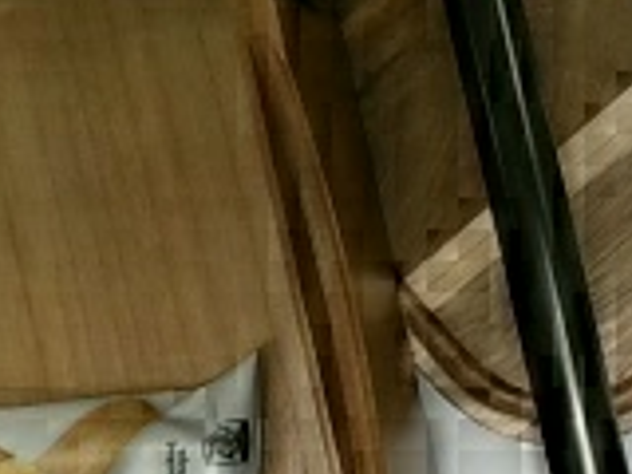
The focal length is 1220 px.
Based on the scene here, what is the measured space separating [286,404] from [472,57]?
0.129m

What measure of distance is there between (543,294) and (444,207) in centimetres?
8.4

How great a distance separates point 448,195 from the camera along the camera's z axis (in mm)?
402

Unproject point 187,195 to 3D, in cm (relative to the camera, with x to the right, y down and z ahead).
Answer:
(-4.0, -1.3, 40.5)

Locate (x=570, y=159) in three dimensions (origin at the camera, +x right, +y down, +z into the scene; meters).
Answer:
(0.083, -0.026, 0.395)

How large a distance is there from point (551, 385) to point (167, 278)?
0.453 feet

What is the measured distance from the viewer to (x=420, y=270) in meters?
0.403

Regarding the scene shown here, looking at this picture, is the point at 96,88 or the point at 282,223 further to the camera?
the point at 96,88

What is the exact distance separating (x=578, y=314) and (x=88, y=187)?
0.562 ft

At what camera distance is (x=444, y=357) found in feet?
1.309

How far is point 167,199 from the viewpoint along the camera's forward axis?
1.332 feet

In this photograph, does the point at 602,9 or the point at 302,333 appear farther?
the point at 602,9

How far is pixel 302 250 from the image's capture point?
0.318m

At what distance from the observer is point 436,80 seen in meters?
0.406

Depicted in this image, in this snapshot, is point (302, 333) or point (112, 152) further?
point (112, 152)

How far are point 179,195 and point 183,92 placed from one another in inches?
1.31

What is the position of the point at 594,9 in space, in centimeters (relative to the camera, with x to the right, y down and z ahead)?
(9.1, -7.5, 39.6)

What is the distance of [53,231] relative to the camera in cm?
41.4

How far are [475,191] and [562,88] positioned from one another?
0.045 meters

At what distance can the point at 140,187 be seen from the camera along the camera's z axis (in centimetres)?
40.8

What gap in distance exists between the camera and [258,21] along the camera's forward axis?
0.316 metres
